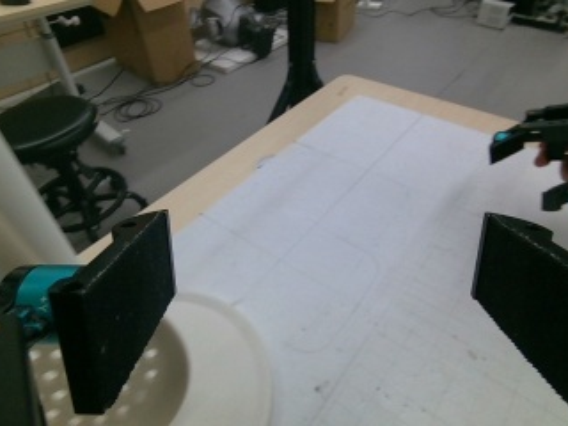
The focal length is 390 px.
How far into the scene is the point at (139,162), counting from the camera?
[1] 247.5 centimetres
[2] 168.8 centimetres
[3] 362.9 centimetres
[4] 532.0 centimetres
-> 2
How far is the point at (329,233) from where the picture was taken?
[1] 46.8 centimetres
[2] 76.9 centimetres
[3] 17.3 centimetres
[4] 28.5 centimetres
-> 1
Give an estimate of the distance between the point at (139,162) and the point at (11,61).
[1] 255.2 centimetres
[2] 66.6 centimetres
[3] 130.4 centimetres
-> 2
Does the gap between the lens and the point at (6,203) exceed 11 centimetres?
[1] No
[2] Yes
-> 2
